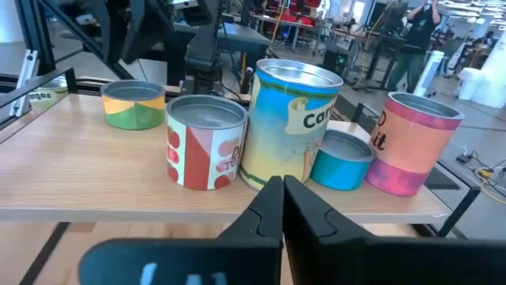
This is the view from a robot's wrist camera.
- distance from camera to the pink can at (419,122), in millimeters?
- approx. 217 millimeters
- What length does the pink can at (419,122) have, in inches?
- approx. 3.8 inches
